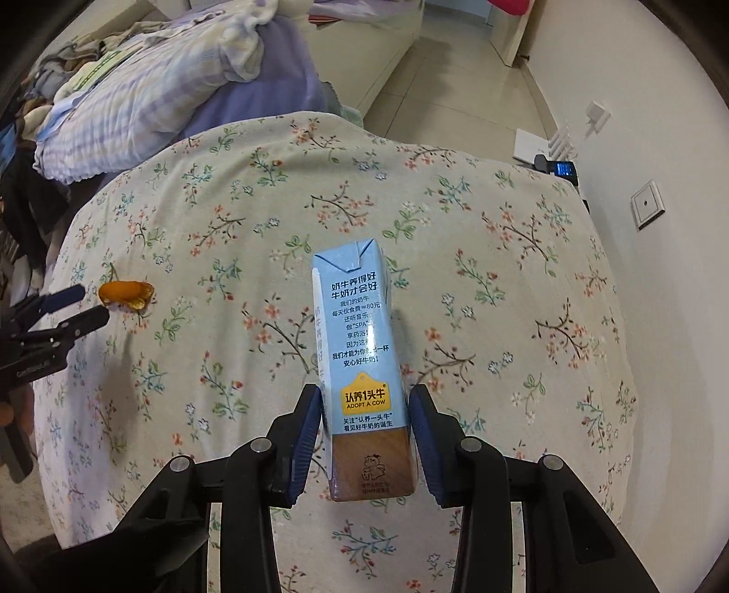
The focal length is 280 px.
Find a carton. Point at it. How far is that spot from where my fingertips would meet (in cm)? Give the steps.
Where the fingertips would meet: pixel (369, 398), depth ~ 12.9 cm
Carton: pixel (360, 347), depth ~ 11.3 cm
Ahead = object depth - fingertip depth = 11.3 - 12.9 = -1.6 cm
Right of the fingertips ~ -0.4 cm
Down from the fingertips ~ -2.6 cm
Distance = sqrt(ahead**2 + right**2 + down**2) = sqrt((-1.6)**2 + (-0.4)**2 + (-2.6)**2) = 3.1 cm
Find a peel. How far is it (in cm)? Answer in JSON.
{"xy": [126, 295], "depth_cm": 17.8}
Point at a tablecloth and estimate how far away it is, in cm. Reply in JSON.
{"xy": [501, 283], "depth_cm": 20.2}
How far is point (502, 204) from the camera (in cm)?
21.7
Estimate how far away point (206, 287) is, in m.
0.20
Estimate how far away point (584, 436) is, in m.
0.16
